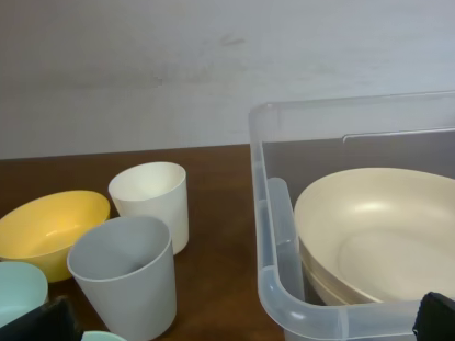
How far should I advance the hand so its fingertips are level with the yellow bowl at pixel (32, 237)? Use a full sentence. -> In the gripper's forward direction, the gap from the tips to the yellow bowl at pixel (32, 237) measures 26.1 centimetres.
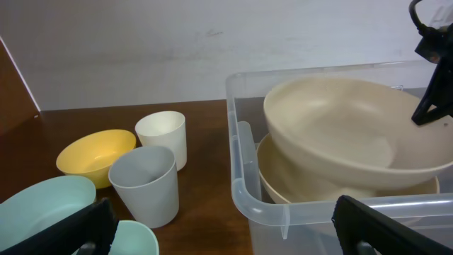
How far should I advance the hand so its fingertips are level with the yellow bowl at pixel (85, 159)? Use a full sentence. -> In the gripper's forward direction, the gap from the tips to the yellow bowl at pixel (85, 159) measures 26.1 centimetres.
